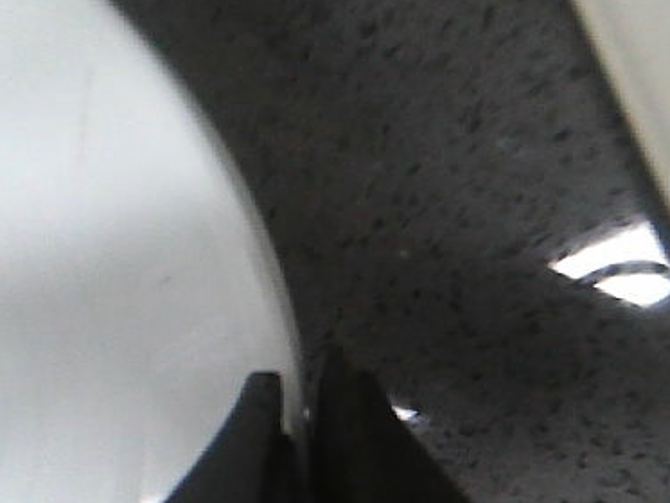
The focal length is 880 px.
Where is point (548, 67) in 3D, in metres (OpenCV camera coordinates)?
(0.038, -0.033, 0.157)

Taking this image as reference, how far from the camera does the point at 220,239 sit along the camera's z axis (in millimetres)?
150

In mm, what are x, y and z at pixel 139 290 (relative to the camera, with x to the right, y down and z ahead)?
(-34, 7, 151)

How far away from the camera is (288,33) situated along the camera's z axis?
6.41 inches

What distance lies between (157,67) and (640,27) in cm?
8.3

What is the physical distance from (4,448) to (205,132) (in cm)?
7.0

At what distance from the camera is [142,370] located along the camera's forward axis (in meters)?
0.155

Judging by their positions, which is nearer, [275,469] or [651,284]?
[275,469]

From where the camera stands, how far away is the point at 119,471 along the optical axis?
0.529 feet

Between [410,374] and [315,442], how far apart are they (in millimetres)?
52

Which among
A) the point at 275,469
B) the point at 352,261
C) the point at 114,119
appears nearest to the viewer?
the point at 275,469

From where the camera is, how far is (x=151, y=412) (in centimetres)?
15.7

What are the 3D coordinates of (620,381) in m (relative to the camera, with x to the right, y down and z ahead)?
(0.052, 0.024, 0.163)

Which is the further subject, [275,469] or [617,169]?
[617,169]

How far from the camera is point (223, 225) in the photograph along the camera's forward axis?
5.93 inches

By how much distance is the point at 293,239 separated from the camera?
16.8 centimetres

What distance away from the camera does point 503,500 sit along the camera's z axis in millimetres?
169

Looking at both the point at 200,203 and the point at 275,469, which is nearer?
the point at 275,469

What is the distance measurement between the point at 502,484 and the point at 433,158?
63 mm

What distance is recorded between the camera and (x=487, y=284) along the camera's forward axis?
0.164 m

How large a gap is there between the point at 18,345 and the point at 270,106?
0.063 metres

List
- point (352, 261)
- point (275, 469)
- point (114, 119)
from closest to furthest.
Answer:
point (275, 469)
point (114, 119)
point (352, 261)

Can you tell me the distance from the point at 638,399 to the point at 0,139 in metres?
0.121
